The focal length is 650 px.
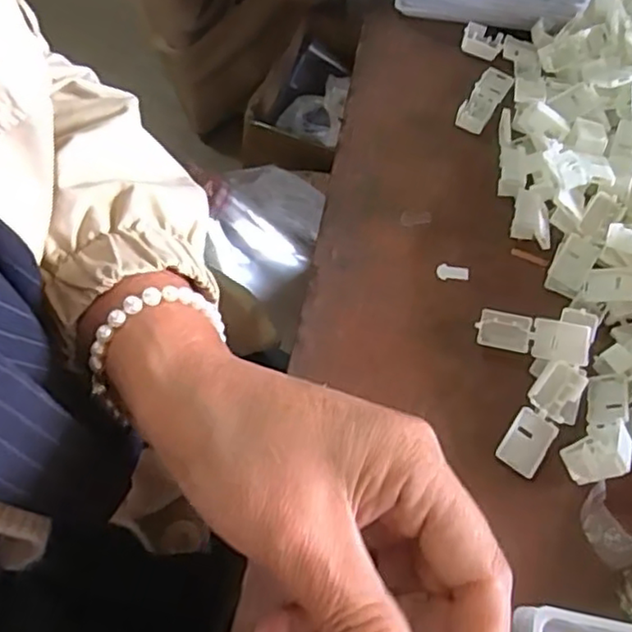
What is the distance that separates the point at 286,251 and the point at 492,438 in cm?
62.4

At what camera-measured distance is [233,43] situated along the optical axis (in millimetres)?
1038

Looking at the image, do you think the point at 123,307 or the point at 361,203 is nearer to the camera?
the point at 123,307

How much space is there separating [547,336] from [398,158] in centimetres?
13.9

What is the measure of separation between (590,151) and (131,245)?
24.5 centimetres

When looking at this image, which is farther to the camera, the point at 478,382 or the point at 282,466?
the point at 478,382

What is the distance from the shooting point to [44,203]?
26.7 centimetres

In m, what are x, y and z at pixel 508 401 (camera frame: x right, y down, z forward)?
(0.094, 0.041, 0.314)

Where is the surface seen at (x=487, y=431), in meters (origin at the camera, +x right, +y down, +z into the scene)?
(0.082, 0.054, 0.310)

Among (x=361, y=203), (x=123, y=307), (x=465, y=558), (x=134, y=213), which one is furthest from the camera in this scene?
(x=361, y=203)

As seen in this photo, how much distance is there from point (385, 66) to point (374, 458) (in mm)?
295

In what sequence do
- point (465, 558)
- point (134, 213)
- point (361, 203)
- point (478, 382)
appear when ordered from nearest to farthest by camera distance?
point (465, 558) → point (134, 213) → point (478, 382) → point (361, 203)

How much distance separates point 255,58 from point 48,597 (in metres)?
0.887

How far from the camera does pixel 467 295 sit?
343mm

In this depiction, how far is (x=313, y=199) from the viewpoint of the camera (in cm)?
81.0

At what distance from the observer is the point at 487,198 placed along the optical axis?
369 millimetres

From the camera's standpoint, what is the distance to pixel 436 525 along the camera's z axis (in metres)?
0.211

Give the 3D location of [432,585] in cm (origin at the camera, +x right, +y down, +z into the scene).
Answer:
(4.0, 8.9, 22.9)

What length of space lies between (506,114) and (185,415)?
272 millimetres

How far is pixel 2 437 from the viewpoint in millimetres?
221

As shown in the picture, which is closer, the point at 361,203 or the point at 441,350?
the point at 441,350

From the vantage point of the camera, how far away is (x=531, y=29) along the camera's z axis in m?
0.414

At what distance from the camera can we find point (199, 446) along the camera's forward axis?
0.709ft
